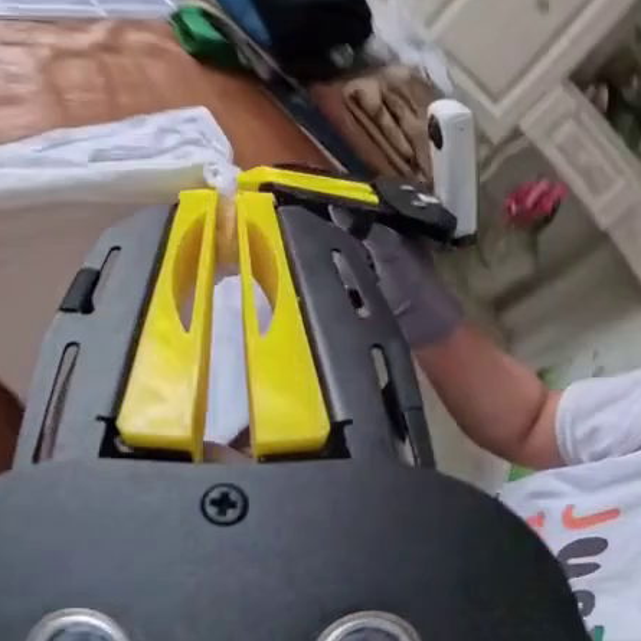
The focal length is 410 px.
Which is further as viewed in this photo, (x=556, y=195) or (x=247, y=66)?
(x=556, y=195)

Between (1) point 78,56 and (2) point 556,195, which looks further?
(2) point 556,195

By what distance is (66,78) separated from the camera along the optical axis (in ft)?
2.46

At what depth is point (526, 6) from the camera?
1.68m

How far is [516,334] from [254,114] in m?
3.42

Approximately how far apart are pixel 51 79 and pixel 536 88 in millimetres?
2393

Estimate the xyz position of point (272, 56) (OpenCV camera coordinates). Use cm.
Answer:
(-13.7, -90.1, 120.1)

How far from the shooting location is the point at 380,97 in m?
1.19

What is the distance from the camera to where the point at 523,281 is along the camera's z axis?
3.50 metres

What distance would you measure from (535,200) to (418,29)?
1.21 metres

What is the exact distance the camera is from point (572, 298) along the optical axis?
3.32 metres

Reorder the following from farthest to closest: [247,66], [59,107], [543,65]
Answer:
[543,65]
[247,66]
[59,107]

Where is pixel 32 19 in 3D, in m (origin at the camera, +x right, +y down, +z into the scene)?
(-0.802, -0.810, 0.721)

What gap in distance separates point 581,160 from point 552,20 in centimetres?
79.8

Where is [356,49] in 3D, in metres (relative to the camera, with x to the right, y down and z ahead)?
(0.192, -1.063, 1.403)

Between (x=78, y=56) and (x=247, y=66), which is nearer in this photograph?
(x=78, y=56)

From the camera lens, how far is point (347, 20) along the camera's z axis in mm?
1198

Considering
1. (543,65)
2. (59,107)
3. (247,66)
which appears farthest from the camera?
(543,65)

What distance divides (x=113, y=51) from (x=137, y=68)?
0.10 metres

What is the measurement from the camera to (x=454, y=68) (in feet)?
6.75

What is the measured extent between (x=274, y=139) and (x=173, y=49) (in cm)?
47.0

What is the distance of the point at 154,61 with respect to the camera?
0.98m

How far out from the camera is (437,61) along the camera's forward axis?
74.50 inches
